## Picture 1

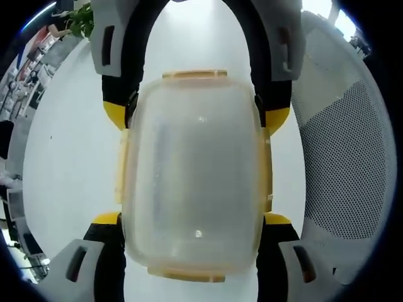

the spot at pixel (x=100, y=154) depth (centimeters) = 17.9
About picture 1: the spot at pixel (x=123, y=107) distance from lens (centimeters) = 9.0
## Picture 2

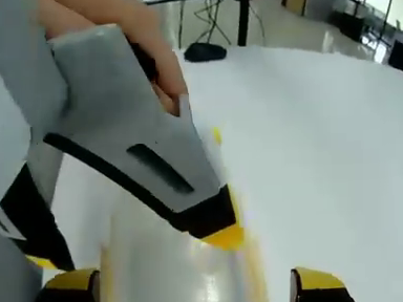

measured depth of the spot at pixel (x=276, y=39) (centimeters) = 251.4
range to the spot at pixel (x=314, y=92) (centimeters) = 41.8
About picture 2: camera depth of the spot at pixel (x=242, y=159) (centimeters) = 29.8
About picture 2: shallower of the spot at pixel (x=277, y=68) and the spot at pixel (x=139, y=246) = spot at pixel (x=139, y=246)
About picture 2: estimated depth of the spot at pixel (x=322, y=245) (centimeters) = 21.4
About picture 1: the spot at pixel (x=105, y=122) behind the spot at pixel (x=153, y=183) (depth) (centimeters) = 4.7
